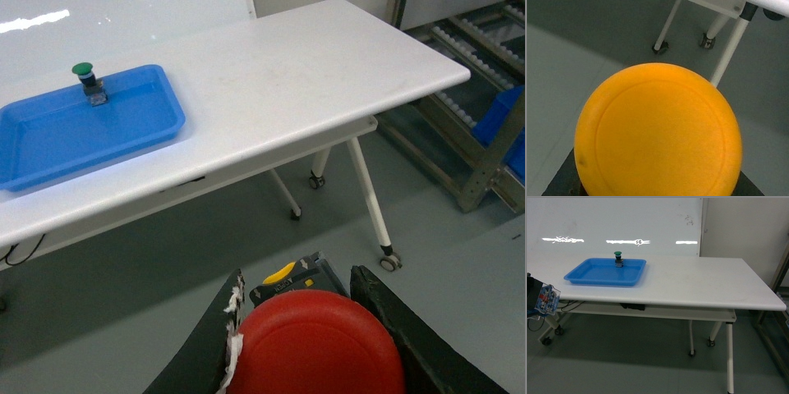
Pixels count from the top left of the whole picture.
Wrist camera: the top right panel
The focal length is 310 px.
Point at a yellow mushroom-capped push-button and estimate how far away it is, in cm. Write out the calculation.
Pixel: (658, 147)
Edges: (574, 149), (742, 149)
Size in the image = 742 − 574 = 168 px
Actual size ≈ 3.7 cm
Distance = focal length × actual size / size in the image = 310 × 3.7 / 168 = 6.8 cm
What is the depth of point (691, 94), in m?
0.07
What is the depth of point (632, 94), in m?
0.07
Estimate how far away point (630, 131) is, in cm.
6.9
